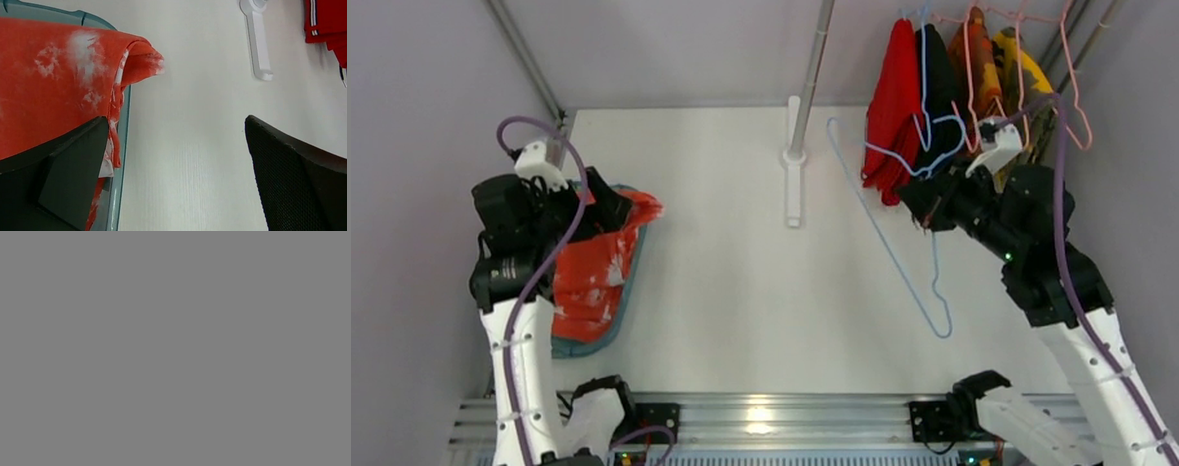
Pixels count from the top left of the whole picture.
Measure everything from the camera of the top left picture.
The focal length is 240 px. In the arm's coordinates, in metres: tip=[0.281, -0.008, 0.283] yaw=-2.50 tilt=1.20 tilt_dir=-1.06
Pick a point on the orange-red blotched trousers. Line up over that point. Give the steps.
Orange-red blotched trousers: pixel (40, 72)
Spot straight below the gripper: (122, 150)
Offset right in the image ≈ -0.110 m
Offset up in the image ≈ 0.075 m
Image right, in the arm's axes = (cos(yaw), sin(yaw)) = (cos(-2.50), sin(-2.50)) = (-0.801, -0.598)
Image up, in the arm's axes = (-sin(yaw), cos(yaw)) = (0.598, -0.801)
Move = offset right × image right + offset up × image up = -0.110 × (-0.801, -0.598) + 0.075 × (0.598, -0.801) = (0.133, 0.006) m
Target = tip + move = (0.281, -0.008) + (0.133, 0.006) = (0.414, -0.002) m
Distance to move = √(0.133² + 0.006²) = 0.133 m
Lined up to begin with (within 0.02 m)? 0.133 ≥ 0.02, so no
